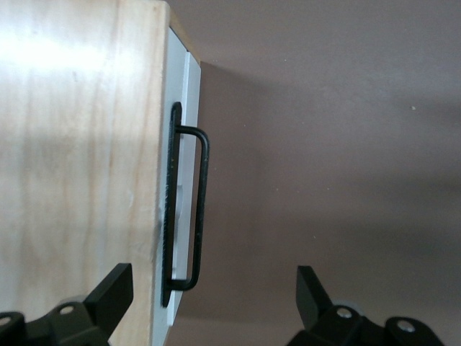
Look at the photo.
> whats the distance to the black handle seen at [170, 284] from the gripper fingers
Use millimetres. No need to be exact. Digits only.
105
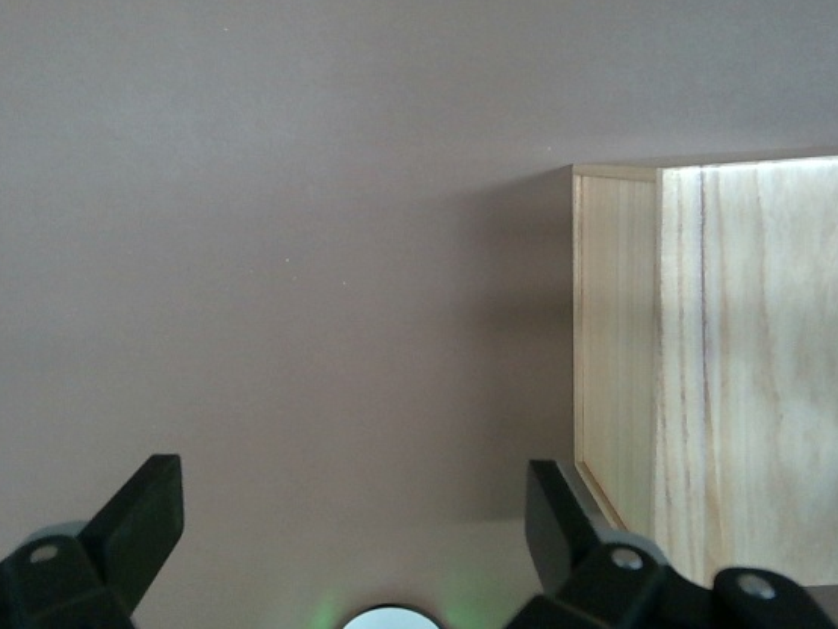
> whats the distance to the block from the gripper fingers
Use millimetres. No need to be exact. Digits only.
366
